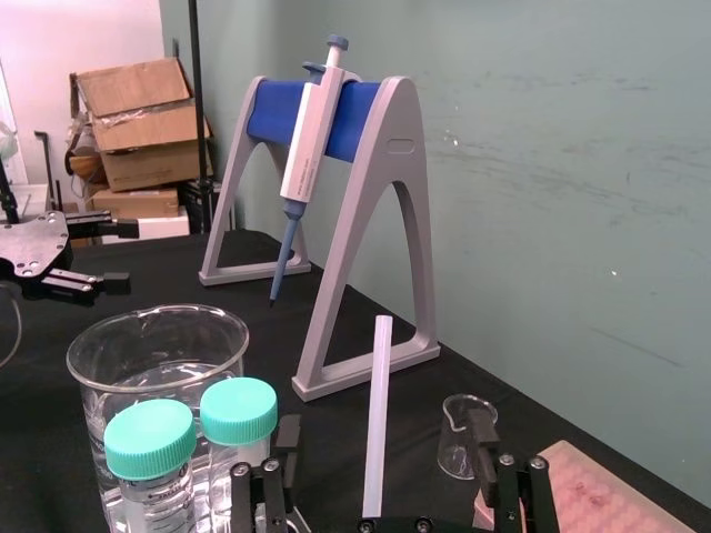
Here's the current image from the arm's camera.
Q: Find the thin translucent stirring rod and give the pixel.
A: (378, 412)
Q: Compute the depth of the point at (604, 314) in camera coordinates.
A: 610 millimeters
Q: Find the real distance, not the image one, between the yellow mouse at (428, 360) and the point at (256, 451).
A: I don't see any yellow mouse in this image.
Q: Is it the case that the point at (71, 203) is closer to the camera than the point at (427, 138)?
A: no
